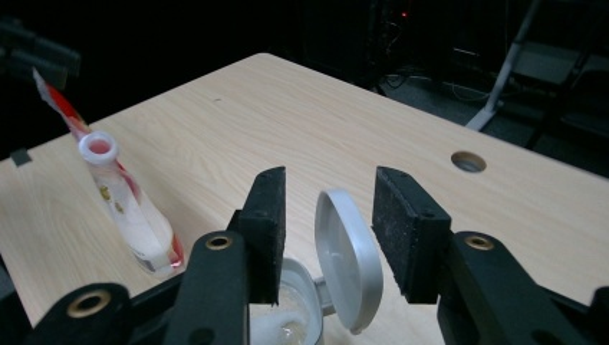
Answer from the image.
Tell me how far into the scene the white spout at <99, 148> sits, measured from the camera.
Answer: About 8.3 inches
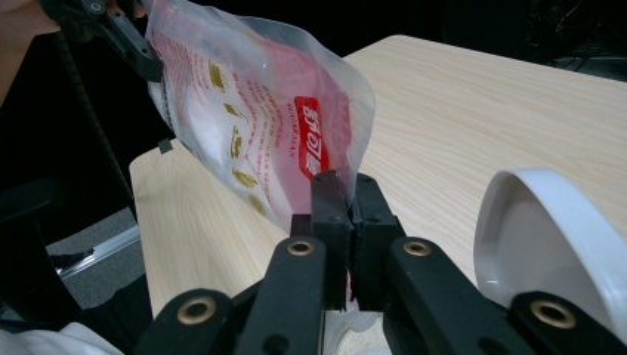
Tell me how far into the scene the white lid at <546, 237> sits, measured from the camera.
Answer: About 4.1 inches
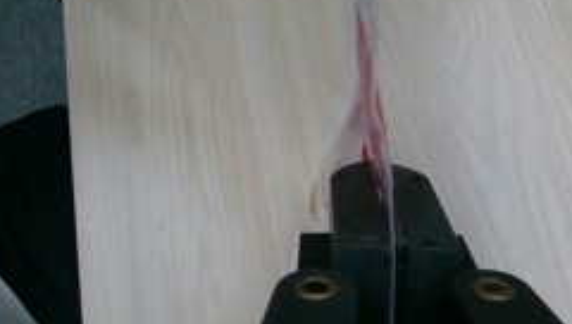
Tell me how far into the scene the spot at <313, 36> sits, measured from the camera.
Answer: About 12.8 inches
